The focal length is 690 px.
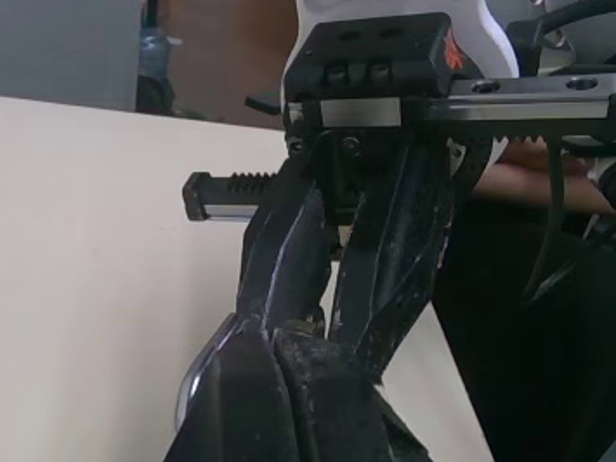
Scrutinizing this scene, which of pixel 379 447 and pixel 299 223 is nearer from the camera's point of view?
pixel 379 447

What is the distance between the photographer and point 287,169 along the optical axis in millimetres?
169

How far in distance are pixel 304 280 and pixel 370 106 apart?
0.149ft

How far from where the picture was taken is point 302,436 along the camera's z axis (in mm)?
68

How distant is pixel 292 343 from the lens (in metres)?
0.086

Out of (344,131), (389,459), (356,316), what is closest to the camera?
(389,459)

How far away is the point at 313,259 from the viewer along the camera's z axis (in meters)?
0.150

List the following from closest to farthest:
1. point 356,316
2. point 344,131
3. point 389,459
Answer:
point 389,459 → point 356,316 → point 344,131

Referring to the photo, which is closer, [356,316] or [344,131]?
[356,316]

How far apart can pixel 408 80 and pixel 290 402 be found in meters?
0.102

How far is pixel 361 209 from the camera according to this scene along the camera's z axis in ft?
0.507

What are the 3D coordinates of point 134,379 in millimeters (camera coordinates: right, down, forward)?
(-75, 65, 287)

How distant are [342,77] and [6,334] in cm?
21.3

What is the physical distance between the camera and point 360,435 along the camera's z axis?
6.8 centimetres

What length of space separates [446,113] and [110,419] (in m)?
0.182

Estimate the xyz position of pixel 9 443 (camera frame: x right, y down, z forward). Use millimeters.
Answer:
(-113, 81, 242)

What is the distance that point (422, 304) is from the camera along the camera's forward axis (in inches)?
5.73

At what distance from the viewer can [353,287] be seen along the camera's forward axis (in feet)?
0.440

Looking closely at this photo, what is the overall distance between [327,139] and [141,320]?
0.188m

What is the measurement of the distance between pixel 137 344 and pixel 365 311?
0.204 metres

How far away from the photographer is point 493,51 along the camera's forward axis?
7.02 inches

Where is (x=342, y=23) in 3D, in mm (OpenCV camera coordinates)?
(8, -50, 173)
